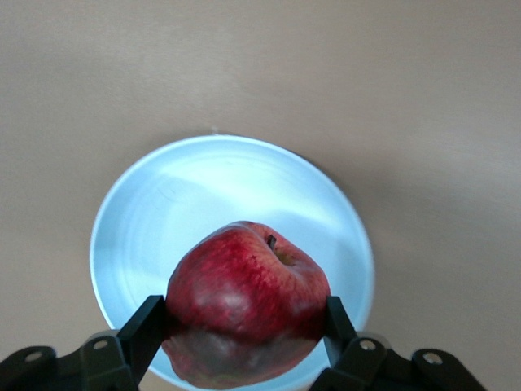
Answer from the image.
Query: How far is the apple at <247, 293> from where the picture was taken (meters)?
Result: Depth: 0.124 m.
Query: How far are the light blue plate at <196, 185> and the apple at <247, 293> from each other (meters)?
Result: Best guess: 0.115 m.
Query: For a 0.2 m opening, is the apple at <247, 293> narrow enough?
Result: Yep.
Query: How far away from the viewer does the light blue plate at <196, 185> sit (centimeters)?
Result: Around 22.1 cm.
